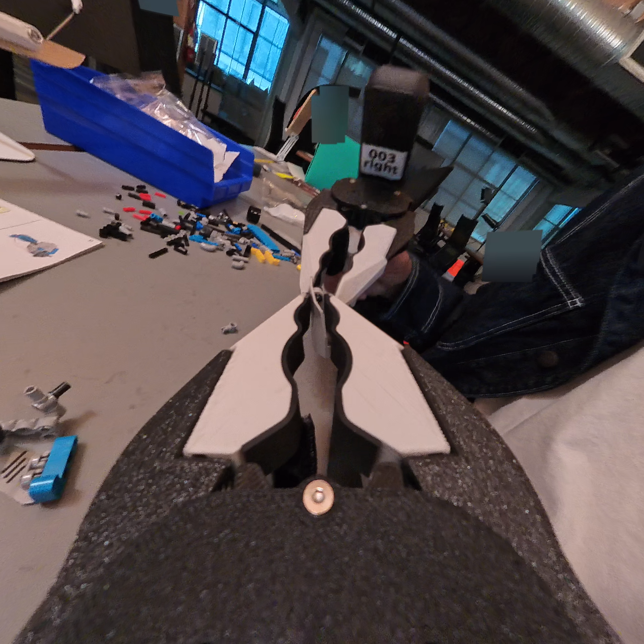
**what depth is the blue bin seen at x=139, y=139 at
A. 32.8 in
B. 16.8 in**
B.

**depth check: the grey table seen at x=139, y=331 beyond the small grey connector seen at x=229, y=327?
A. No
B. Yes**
A.

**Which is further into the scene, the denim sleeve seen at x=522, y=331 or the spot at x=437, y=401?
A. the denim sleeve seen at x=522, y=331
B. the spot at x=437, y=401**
A.

